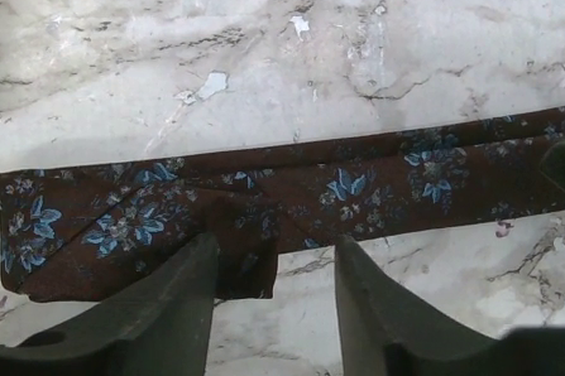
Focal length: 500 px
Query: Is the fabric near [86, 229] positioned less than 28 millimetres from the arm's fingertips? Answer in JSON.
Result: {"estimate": false}
